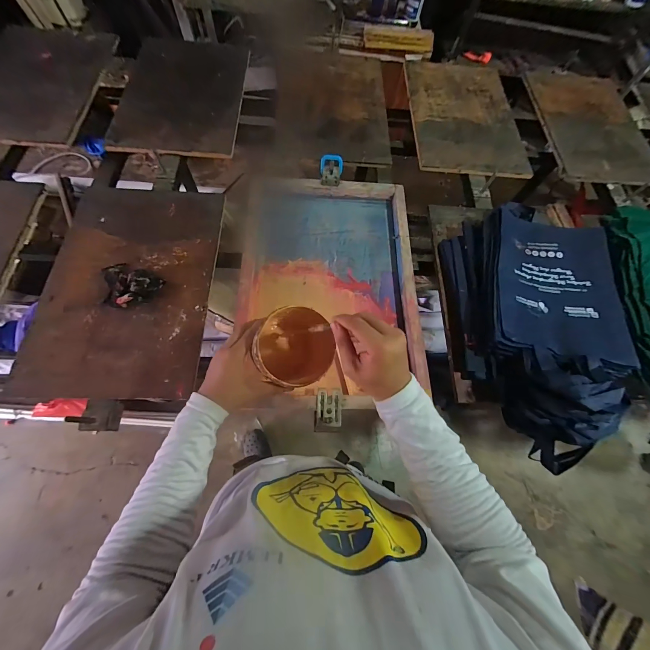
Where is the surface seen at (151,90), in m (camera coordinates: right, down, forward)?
(-0.638, -0.865, 1.046)

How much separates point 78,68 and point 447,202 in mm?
2149

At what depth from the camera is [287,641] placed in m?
0.174

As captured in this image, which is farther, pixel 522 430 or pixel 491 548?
pixel 522 430

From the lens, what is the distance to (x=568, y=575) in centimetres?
142.0

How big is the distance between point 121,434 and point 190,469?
141.0 cm

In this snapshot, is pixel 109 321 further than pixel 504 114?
No

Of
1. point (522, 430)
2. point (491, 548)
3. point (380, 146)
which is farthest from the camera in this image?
point (380, 146)

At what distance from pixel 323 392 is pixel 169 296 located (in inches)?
18.19

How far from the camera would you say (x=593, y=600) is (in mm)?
1051

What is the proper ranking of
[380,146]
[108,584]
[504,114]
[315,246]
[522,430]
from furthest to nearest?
[504,114]
[380,146]
[315,246]
[522,430]
[108,584]

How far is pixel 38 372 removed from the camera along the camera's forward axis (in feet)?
2.130

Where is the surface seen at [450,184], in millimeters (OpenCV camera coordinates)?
(946, -1060, 2146)

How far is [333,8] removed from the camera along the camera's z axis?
1790 mm

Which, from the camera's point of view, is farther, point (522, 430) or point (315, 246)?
point (315, 246)

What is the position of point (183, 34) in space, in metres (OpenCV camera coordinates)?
(-0.893, -1.839, 1.798)

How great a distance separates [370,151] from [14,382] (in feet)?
3.750

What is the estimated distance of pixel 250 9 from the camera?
1776 millimetres

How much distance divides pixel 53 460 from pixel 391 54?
2.909 metres

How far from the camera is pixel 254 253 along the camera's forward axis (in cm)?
75.7

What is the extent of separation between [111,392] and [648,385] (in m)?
1.308

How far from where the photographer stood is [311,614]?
192 millimetres

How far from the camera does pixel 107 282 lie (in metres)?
0.736
